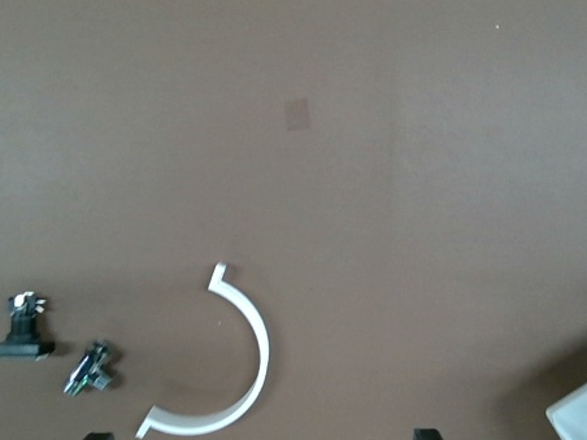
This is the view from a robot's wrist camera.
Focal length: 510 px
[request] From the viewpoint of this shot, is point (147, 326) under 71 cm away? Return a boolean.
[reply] True
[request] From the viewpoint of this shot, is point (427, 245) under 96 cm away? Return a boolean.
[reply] True
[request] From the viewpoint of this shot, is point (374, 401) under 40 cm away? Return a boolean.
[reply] False
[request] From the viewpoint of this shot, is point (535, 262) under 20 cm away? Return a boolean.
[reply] False
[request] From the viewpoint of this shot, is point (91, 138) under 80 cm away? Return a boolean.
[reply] True
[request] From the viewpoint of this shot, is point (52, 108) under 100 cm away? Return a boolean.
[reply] True
